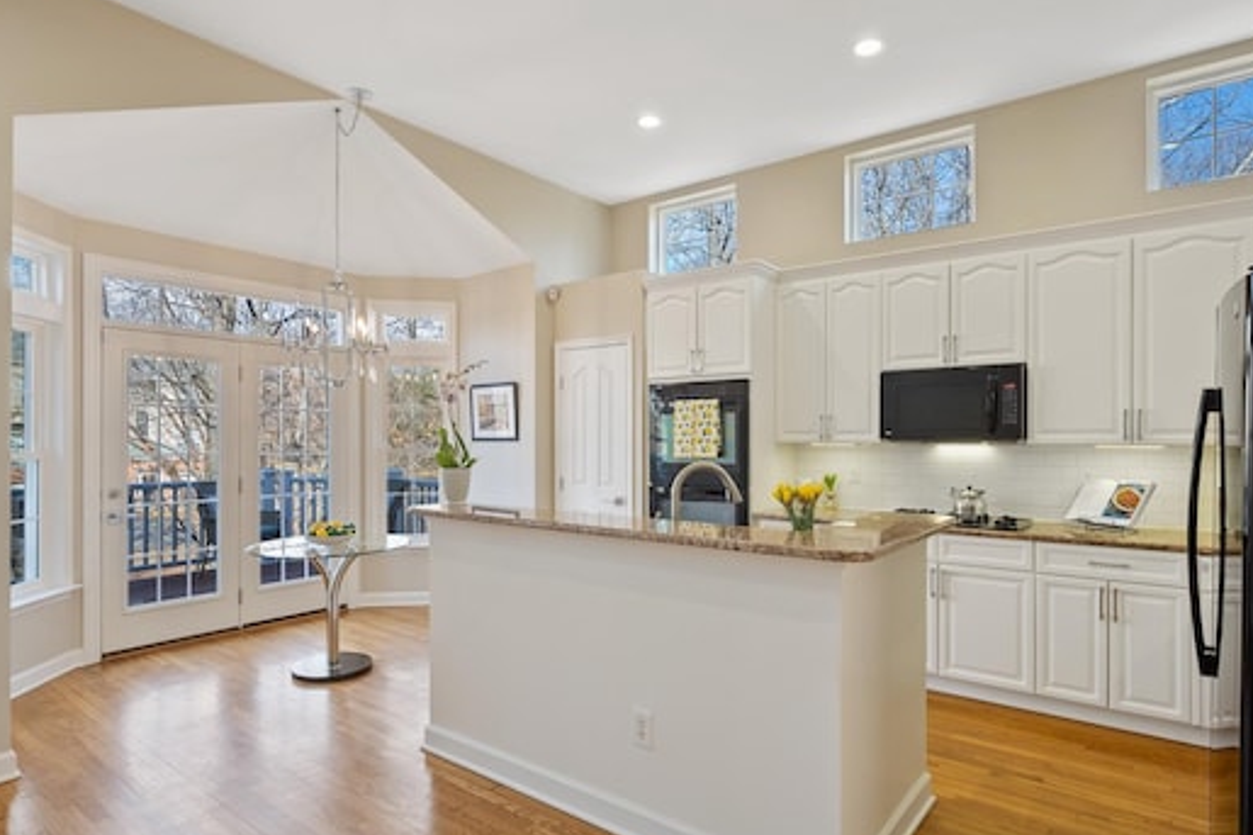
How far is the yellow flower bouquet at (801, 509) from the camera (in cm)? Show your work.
Endpoints: (772, 493), (824, 493)
True span ~ 16.9 cm
Span in the image = 824 - 772 = 52 px
Focal length ~ 730 px
Distance from the camera = focal length * true span / span in the image = 730 * 16.9 / 52 = 237.2 cm
